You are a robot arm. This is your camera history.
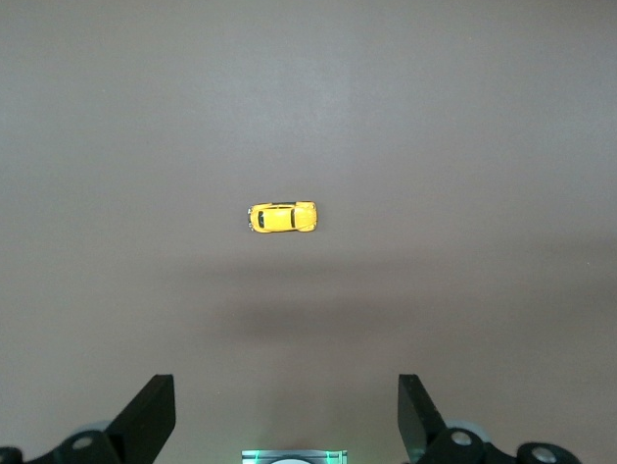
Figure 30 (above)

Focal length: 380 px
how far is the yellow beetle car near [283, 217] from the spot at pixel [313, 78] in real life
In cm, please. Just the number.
21.8

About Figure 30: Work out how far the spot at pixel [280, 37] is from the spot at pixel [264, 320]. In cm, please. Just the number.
45.4

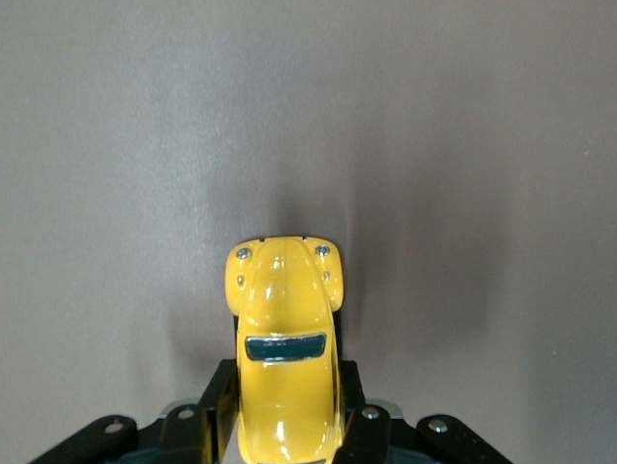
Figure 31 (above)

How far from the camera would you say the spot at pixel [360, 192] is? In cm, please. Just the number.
16.6

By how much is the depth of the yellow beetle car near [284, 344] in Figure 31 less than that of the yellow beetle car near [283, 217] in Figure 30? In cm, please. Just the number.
45.2

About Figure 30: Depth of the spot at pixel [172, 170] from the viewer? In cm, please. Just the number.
61.0

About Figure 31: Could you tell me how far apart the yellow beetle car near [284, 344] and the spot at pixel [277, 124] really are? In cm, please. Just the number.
9.0

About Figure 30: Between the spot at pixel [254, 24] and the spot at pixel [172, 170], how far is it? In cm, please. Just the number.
25.6

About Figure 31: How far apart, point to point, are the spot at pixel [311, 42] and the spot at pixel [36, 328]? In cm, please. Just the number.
17.0

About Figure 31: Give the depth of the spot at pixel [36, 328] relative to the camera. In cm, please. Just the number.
16.4

